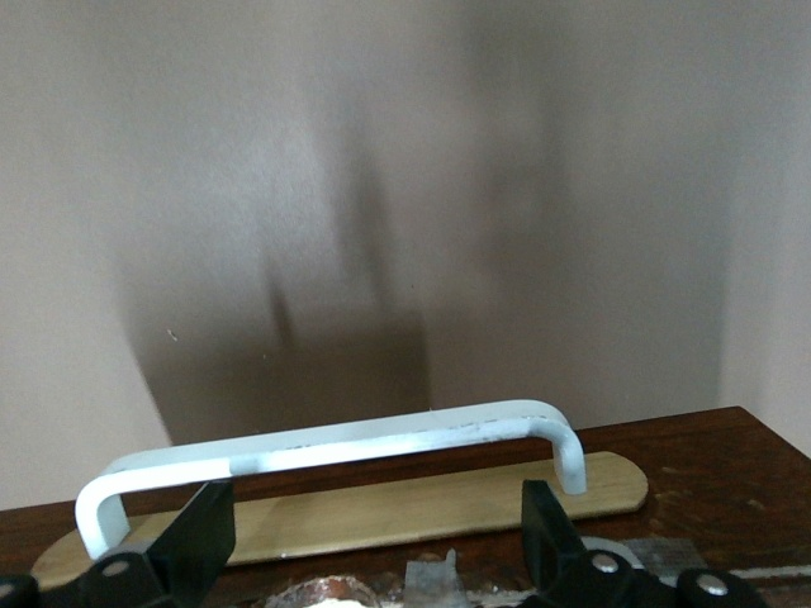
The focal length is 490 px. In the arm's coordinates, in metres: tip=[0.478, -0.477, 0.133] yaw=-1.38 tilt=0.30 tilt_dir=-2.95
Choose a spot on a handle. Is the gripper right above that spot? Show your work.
Handle: pixel (330, 443)
Spot straight below the gripper: (390, 326)
Offset right in the image: about -0.015 m
Offset up in the image: about 0.019 m (measured in the arm's xy plane; from this camera angle, the point appears below the landing spot)
Image right, in the arm's axes = (cos(yaw), sin(yaw)) = (cos(-1.38), sin(-1.38)) = (0.190, -0.982)
Image up, in the arm's axes = (-sin(yaw), cos(yaw)) = (0.982, 0.190)
Move = offset right * image right + offset up * image up = -0.015 * (0.190, -0.982) + 0.019 * (0.982, 0.190) = (0.016, 0.018) m
Target = tip + move = (0.478, -0.477) + (0.016, 0.018) = (0.494, -0.459) m
Length of the move = sqrt(0.016^2 + 0.018^2) = 0.024 m
Lined up (within 0.02 m)? 0.024 >= 0.02, so no
